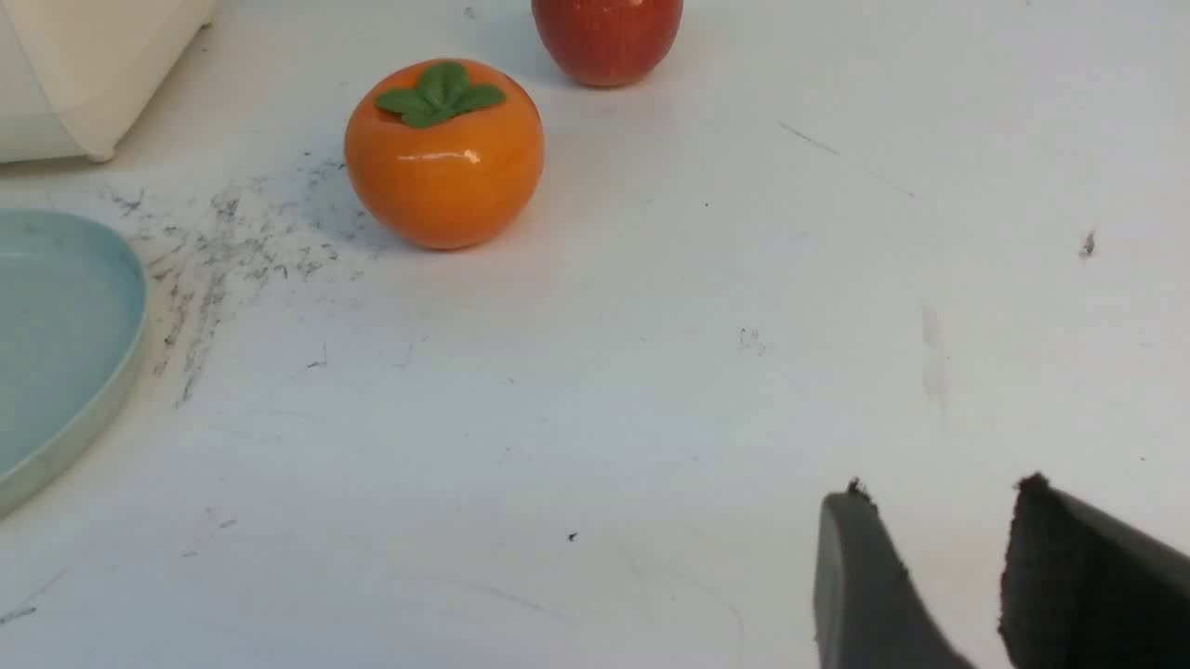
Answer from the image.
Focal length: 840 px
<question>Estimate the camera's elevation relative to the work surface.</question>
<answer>The camera is at 22.2cm.</answer>
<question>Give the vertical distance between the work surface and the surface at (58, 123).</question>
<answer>It's 3.6cm up.</answer>
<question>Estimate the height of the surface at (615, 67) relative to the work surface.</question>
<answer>It's 1.8cm up.</answer>
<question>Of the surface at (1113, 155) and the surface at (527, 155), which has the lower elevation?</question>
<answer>It's the surface at (1113, 155).</answer>
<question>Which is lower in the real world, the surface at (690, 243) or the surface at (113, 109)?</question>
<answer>The surface at (690, 243) is lower.</answer>
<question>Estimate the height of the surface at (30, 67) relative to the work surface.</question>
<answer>Its height is 6.4cm.</answer>
